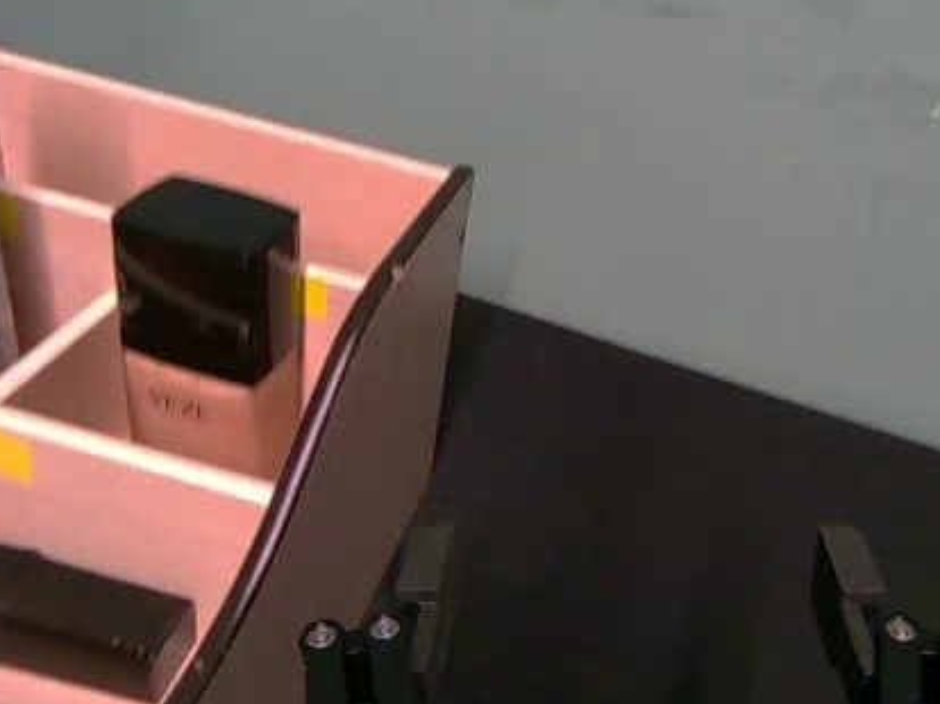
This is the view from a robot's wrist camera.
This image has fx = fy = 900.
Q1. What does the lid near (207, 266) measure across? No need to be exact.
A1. 0.04 m

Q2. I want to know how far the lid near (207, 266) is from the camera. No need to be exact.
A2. 0.21 m

